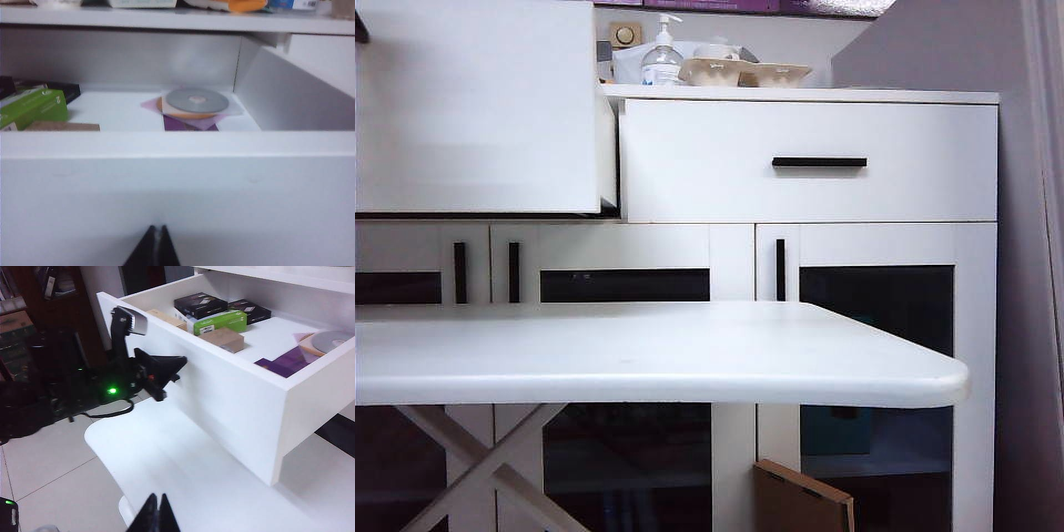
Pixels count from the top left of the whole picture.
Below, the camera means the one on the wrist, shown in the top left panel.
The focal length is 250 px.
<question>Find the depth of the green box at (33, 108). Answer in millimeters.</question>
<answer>About 311 millimeters.</answer>
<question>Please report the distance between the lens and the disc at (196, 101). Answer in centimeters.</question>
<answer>45.5 centimeters, roughly.</answer>
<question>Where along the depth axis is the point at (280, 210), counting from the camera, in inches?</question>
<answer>I'd say 3.8 inches.</answer>
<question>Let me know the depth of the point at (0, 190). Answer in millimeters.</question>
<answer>Looks like 83 millimeters.</answer>
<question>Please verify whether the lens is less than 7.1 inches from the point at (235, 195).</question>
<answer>Yes.</answer>
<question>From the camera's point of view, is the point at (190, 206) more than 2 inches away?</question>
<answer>Yes.</answer>
